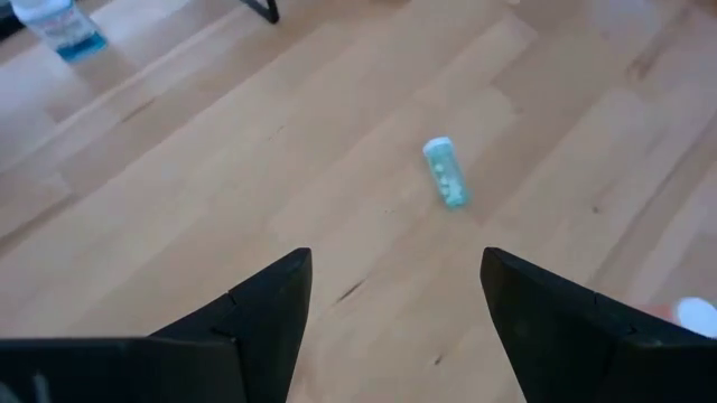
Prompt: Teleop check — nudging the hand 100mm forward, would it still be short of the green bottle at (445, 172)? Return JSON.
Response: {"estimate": true}

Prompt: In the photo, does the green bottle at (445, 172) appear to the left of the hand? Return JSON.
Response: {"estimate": false}

